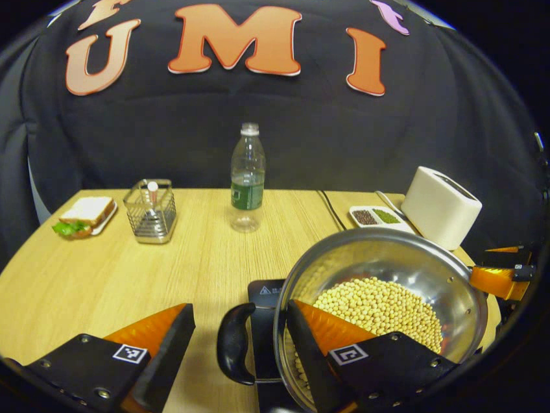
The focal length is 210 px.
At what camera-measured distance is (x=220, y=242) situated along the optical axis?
0.914 feet

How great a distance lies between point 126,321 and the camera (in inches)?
5.43

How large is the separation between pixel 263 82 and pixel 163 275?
0.51 m

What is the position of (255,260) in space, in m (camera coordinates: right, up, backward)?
(-0.023, -0.081, -0.260)

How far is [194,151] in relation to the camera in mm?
487

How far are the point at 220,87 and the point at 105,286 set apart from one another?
1.704 ft

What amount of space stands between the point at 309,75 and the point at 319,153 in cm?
25.0

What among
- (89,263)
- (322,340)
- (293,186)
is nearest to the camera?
(322,340)

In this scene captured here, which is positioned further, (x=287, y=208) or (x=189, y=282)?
(x=287, y=208)

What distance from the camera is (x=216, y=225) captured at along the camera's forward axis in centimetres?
31.1

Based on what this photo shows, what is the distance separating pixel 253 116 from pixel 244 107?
37 mm

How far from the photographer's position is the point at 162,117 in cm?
41.9

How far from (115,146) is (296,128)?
19.78 inches

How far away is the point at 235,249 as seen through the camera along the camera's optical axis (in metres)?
0.27

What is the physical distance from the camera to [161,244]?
0.25 m

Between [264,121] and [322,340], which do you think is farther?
[264,121]

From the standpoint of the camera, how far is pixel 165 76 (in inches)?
14.08

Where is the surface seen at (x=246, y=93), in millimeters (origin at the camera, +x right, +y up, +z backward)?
(-58, 321, -438)

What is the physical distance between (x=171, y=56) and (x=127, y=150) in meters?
0.31

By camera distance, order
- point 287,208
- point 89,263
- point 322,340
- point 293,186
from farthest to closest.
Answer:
point 293,186
point 287,208
point 89,263
point 322,340

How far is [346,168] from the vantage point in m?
0.60

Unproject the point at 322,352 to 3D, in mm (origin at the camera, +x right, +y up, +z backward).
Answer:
(27, -79, -74)

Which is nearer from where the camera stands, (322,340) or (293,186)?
(322,340)
